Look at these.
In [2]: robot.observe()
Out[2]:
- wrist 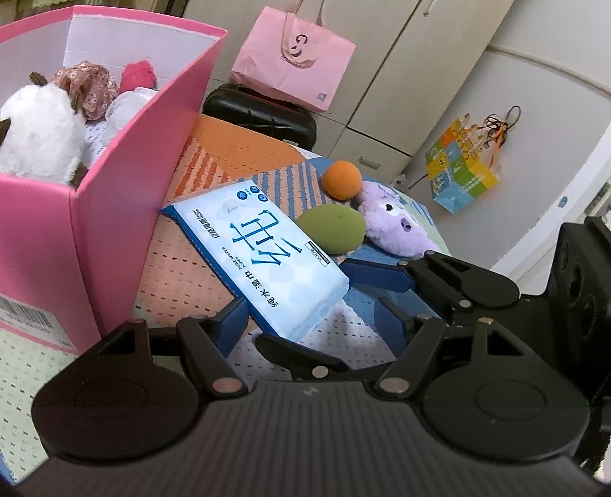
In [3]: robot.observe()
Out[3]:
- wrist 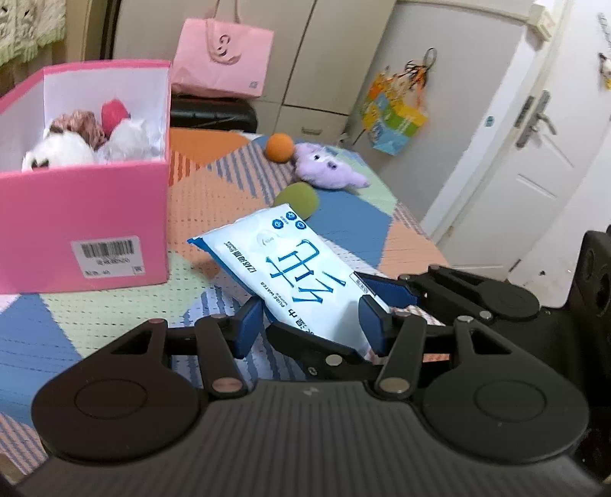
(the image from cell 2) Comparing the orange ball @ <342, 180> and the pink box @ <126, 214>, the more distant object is the orange ball.
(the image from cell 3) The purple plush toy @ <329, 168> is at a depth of 36.0 centimetres.
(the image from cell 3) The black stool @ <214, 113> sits 81.1 centimetres from the camera.
